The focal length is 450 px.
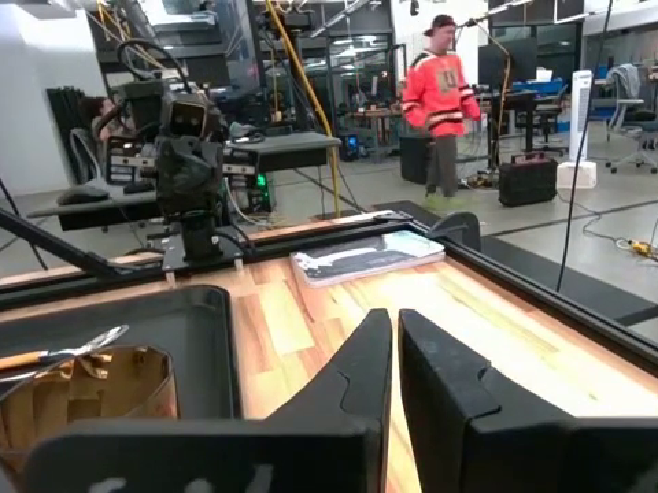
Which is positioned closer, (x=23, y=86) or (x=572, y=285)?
(x=572, y=285)

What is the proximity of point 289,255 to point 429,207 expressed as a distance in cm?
348.1

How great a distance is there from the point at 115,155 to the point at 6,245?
4517 mm

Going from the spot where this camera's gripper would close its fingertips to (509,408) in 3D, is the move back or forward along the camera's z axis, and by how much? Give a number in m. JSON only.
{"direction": "back", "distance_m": 0.050}

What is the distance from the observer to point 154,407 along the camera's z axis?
22.9cm

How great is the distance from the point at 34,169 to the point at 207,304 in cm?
587.9

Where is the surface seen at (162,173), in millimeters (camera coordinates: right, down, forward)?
(-192, -85, 526)

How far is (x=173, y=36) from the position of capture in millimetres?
4577

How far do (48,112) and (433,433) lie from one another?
6385mm

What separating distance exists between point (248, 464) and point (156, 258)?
2.598 ft

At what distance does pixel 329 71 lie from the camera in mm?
5036

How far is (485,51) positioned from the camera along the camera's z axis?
4.559 meters

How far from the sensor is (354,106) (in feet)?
17.813

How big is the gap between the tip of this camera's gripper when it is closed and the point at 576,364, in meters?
0.358

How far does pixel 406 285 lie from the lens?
0.588 meters

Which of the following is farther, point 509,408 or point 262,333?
point 262,333

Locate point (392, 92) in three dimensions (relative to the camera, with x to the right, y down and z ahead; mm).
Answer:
(793, -1903, 5432)

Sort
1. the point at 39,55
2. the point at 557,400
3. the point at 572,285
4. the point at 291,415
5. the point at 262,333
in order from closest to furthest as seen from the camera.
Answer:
the point at 291,415 < the point at 557,400 < the point at 262,333 < the point at 572,285 < the point at 39,55

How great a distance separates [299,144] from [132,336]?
2.441 feet

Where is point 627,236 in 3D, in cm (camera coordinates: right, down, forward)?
(204.7, -7.0, 290.3)

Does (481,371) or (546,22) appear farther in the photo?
(546,22)

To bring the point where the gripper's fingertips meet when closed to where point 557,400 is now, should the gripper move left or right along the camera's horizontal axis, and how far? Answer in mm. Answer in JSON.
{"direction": "right", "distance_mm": 169}

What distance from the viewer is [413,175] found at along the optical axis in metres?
5.075

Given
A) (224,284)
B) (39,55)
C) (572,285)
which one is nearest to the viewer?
(224,284)

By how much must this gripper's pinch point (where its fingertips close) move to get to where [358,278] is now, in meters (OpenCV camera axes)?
(0.025, 0.027, 0.517)

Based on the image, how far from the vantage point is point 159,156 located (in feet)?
1.696

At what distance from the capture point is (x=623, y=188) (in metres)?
4.036
